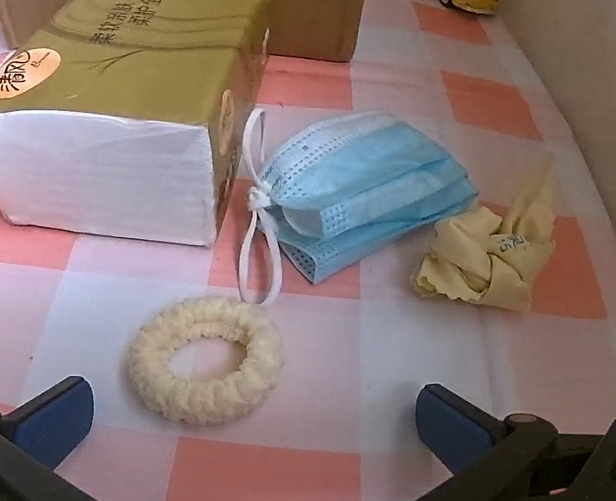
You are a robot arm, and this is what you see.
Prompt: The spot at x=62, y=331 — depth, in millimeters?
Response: 158 millimetres from the camera.

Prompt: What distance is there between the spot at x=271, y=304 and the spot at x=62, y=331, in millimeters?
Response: It's about 74 millimetres.

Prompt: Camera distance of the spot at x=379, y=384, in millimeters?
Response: It's 159 millimetres away.

